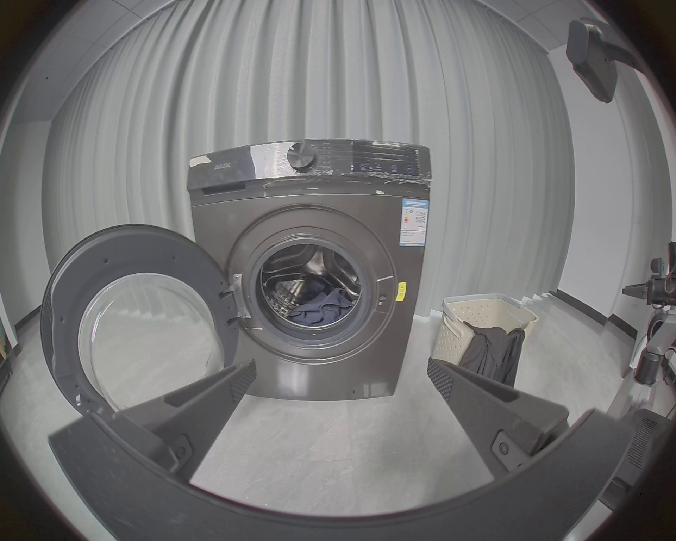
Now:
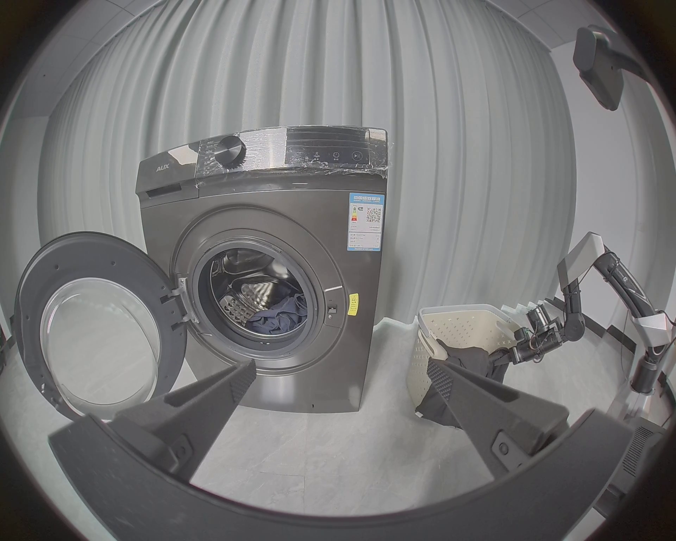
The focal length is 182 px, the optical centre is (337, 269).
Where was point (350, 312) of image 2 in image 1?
[398, 298]
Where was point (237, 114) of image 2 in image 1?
[262, 121]
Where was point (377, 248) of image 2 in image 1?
[422, 244]
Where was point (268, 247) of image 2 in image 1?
[331, 242]
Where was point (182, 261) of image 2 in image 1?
[239, 258]
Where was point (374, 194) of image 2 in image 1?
[421, 200]
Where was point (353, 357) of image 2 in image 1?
[396, 340]
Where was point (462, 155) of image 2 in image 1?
[471, 160]
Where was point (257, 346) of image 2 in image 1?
[307, 337]
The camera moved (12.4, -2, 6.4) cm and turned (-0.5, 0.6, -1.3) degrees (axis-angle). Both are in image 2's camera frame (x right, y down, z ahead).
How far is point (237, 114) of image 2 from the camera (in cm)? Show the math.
In image 1: (262, 121)
Lens distortion: too large to triangulate
Estimated depth ≈ 66.3 cm
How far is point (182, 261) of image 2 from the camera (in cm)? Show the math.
In image 1: (239, 258)
Lens distortion: too large to triangulate
Estimated depth ≈ 36.3 cm
